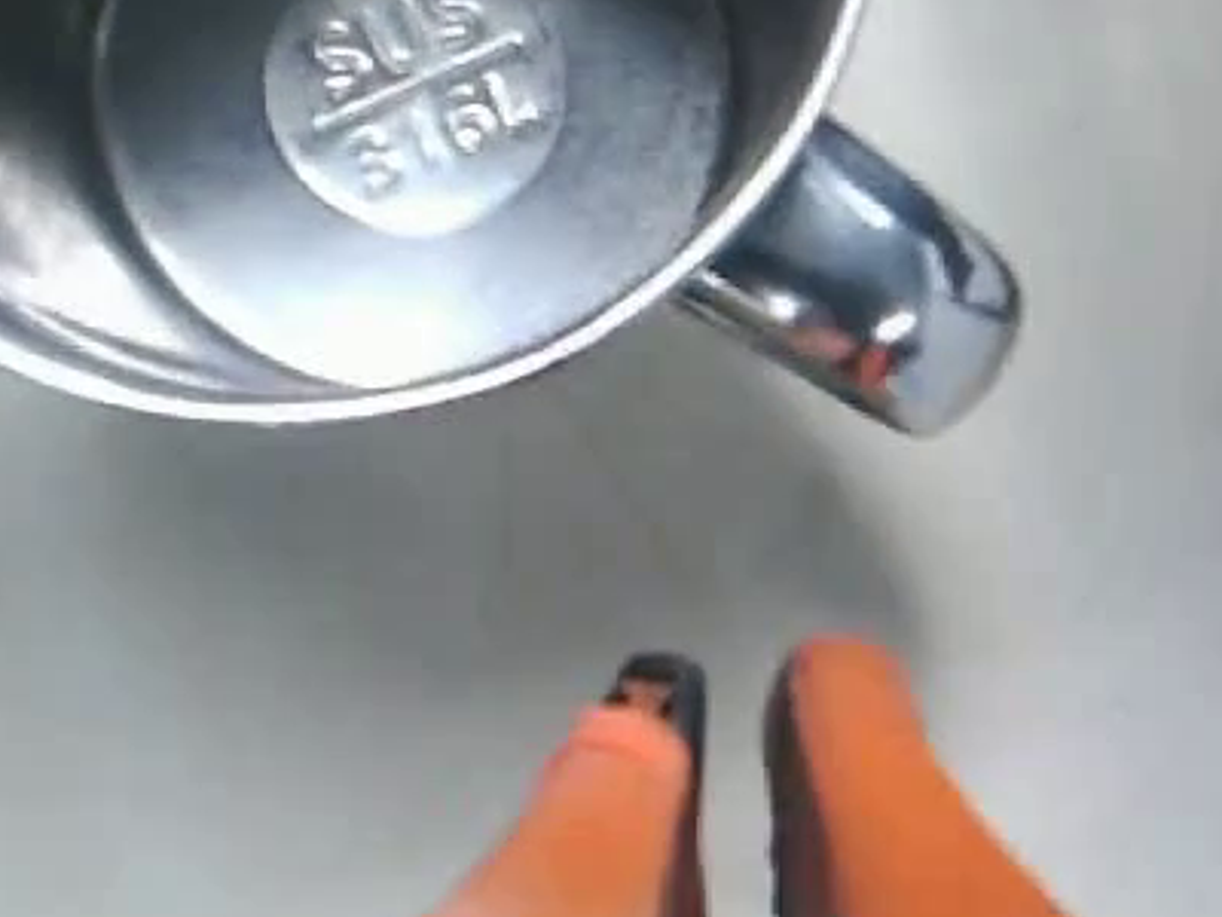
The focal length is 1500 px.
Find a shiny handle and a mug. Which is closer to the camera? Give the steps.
Shiny handle: at (863, 285), depth ≈ 12.1 cm
Mug: at (279, 56), depth ≈ 18.3 cm
Compare the depths: 12.1 < 18.3
Closer: shiny handle
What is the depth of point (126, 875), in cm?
17.6
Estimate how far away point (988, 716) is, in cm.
18.8
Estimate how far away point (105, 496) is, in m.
0.18
